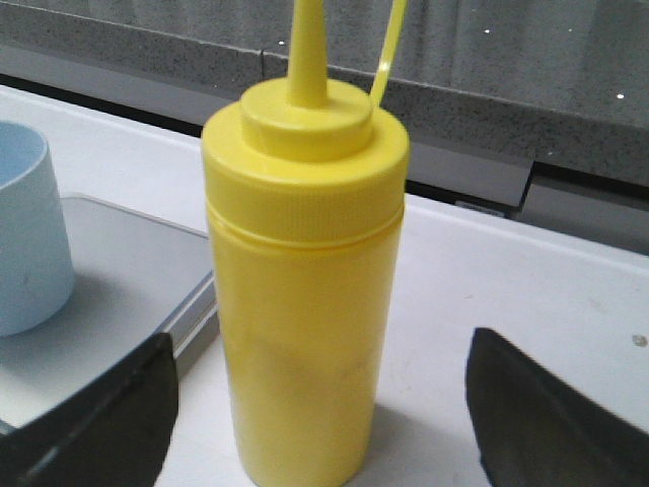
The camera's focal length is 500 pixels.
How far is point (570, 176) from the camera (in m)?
0.37
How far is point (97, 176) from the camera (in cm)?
42.6
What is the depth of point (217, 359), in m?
0.28
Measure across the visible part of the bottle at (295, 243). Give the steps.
True span: about 5.5 cm
Opposite edges: (212, 243), (397, 243)
Span in the image = 397 - 212 = 185 px
